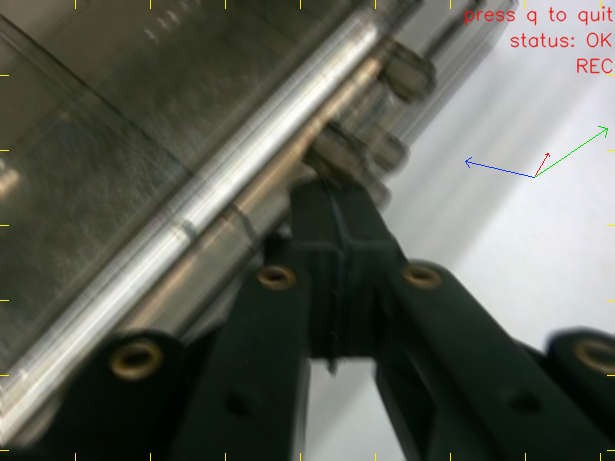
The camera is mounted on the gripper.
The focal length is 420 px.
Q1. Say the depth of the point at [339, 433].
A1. 15.4 centimetres

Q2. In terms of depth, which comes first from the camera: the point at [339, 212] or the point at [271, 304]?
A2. the point at [271, 304]

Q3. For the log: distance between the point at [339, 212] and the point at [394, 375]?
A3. 3.8 centimetres

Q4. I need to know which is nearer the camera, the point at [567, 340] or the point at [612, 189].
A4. the point at [567, 340]

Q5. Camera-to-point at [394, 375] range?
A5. 8.1 centimetres

